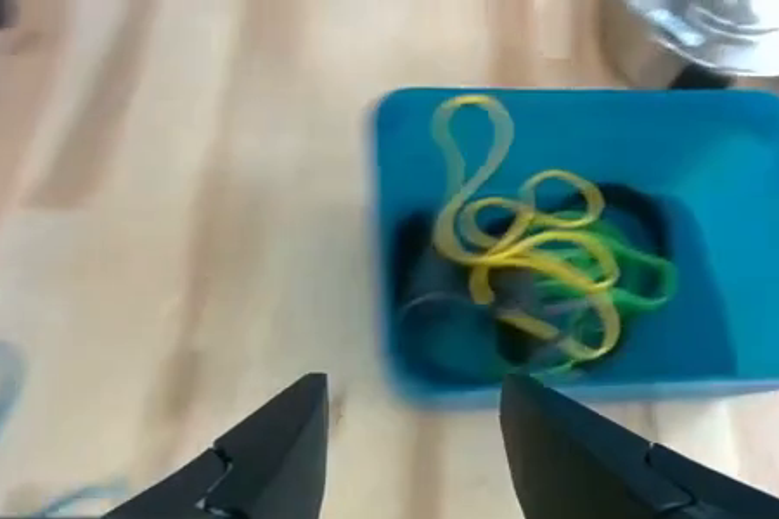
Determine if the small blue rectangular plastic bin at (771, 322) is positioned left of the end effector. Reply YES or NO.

NO

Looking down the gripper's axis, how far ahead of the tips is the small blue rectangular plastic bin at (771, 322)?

135 millimeters forward.

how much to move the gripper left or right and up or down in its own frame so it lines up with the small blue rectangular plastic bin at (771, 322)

165 millimeters right, then 38 millimeters down.

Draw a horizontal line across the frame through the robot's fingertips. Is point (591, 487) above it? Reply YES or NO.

NO.

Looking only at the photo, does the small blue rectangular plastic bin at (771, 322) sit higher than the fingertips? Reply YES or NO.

YES.

